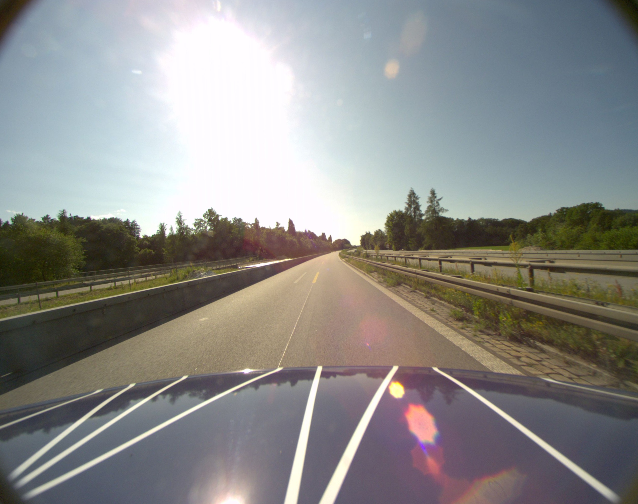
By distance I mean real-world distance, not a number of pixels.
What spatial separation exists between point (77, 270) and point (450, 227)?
58.0 metres

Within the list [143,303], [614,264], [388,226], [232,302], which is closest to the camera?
[143,303]

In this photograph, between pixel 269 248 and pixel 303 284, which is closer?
pixel 303 284

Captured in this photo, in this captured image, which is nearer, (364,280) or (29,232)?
(364,280)

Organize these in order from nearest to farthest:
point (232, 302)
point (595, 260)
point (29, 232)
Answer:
point (232, 302), point (595, 260), point (29, 232)

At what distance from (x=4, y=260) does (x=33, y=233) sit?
11.0 ft

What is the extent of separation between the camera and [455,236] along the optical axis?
44.7 meters

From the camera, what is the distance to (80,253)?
96.1ft

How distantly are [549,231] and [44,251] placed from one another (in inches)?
2004

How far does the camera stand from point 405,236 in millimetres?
59270

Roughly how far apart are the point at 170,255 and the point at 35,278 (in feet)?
69.7

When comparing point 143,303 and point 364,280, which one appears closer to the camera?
point 143,303

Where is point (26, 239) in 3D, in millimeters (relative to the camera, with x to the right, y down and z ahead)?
(-29997, -1578, 22857)

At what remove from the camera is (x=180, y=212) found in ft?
167

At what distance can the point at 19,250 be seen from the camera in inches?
872

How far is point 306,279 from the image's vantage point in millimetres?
13534

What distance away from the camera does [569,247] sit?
692 inches

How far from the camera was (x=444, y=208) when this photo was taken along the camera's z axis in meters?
43.4

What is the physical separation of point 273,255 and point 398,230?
3486cm

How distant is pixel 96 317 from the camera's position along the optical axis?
402 cm

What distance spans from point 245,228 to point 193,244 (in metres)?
27.7

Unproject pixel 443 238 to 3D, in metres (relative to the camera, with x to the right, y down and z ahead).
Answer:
(23.31, -3.08, 42.46)

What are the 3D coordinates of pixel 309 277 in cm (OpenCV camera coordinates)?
(-71, 149, 1474)
